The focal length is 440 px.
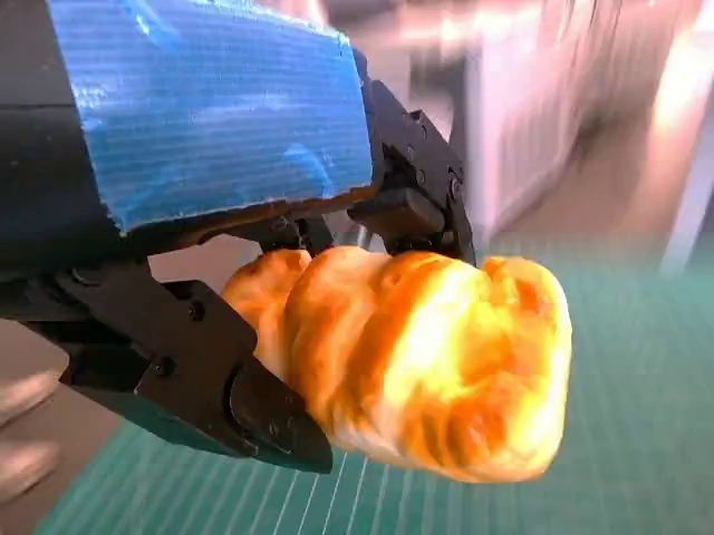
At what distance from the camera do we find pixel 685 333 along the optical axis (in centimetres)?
22.0

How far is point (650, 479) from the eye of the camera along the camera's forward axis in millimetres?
164

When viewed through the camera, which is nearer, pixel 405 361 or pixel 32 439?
pixel 405 361

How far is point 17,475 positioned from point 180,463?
0.270 ft

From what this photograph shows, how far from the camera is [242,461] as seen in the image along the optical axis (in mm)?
197

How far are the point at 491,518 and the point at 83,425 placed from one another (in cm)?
20.7

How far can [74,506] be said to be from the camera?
0.630ft

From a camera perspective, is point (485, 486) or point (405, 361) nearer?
point (405, 361)

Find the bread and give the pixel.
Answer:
[430,362]

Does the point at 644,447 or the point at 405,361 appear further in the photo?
the point at 644,447

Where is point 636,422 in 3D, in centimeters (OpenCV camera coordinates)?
(12.0, 6.5, 18.4)

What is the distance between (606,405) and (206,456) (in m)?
0.183

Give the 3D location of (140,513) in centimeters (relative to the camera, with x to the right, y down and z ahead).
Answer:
(-9.2, 10.3, 18.4)

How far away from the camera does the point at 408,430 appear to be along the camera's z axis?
0.099 metres

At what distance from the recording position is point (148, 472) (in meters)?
0.201

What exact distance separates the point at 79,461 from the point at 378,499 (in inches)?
5.83

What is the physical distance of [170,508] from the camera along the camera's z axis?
0.184 meters

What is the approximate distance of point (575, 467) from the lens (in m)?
0.173
